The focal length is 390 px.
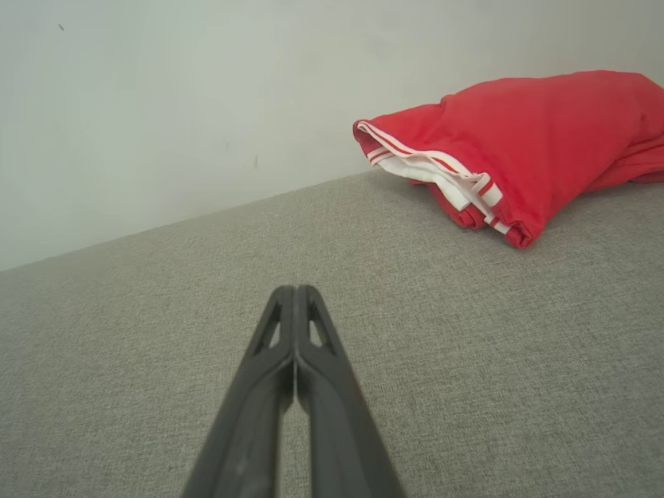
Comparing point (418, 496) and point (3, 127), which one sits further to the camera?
point (3, 127)

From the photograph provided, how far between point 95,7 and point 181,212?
0.28 metres

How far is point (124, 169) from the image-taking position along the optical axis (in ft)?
1.84

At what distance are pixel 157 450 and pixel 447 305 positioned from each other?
17.2 centimetres

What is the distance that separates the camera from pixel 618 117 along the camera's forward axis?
11.33 inches

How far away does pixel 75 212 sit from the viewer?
0.59m

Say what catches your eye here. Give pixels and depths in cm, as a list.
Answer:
- red garment [540,138]: 28.5 cm

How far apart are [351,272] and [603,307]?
140mm

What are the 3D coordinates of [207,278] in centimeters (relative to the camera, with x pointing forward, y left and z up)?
(30.0, 9.7, -2.3)

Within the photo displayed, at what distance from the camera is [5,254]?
623mm

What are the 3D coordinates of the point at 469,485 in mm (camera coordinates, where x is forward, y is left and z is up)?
(152, -53, -92)

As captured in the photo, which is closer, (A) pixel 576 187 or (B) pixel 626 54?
(A) pixel 576 187

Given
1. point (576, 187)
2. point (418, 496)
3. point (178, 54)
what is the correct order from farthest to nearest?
point (178, 54), point (576, 187), point (418, 496)

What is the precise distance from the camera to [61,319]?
0.30m

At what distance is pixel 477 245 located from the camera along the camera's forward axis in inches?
10.36

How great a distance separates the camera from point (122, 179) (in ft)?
1.87

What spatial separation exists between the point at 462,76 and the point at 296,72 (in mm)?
219

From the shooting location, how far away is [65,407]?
0.731ft
